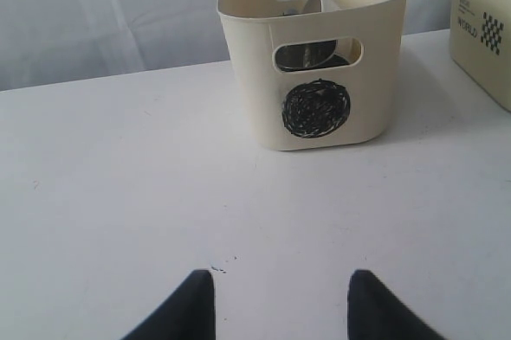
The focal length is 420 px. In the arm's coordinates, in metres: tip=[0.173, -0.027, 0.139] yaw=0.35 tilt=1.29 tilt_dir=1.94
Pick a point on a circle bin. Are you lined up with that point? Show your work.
Circle bin: pixel (252, 102)
Where the gripper would land if it went straight down: below the image
Error right in the image: about -0.028 m
Error up in the image: about 0.286 m
Image right, in the arm's axes = (cos(yaw), sin(yaw)) = (cos(0.35), sin(0.35)) = (0.939, 0.343)
Image up, in the arm's axes = (-sin(yaw), cos(yaw)) = (-0.343, 0.939)
Move = error right * image right + error up * image up = -0.028 * (0.939, 0.343) + 0.286 * (-0.343, 0.939) = (-0.124, 0.259) m
Goal = tip + move = (0.173, -0.027) + (-0.124, 0.259) = (0.049, 0.232) m
Length of the move = sqrt((-0.124)^2 + 0.259^2) = 0.287 m
Lined up (within 0.02 m)? 0.287 >= 0.02, so no
